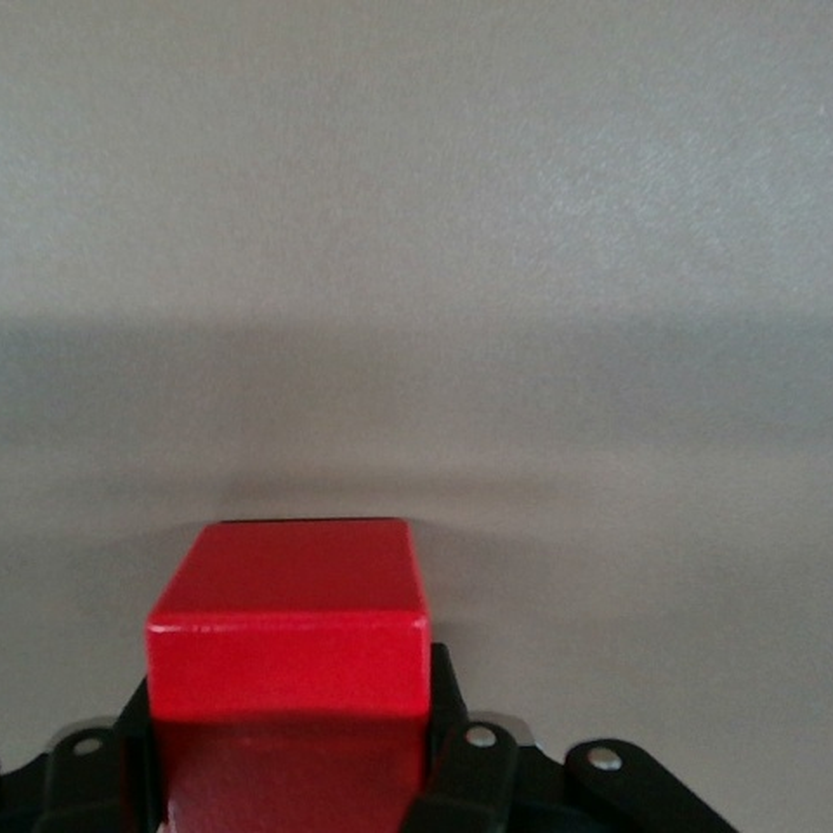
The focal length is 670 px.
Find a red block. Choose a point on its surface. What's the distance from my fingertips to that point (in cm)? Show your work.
Where the fingertips would meet: at (305, 678), depth ~ 16.4 cm
Red block: at (290, 625), depth ~ 11.9 cm
Ahead = object depth - fingertip depth = 11.9 - 16.4 = -4.5 cm
Right of the fingertips ~ 0.0 cm
Down from the fingertips ~ -2.7 cm
Straight-line distance = sqrt(ahead**2 + right**2 + down**2) = sqrt((-4.5)**2 + 0.0**2 + (-2.7)**2) = 5.2 cm
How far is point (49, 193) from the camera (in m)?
0.15
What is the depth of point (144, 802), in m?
0.12
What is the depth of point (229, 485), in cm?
15.8
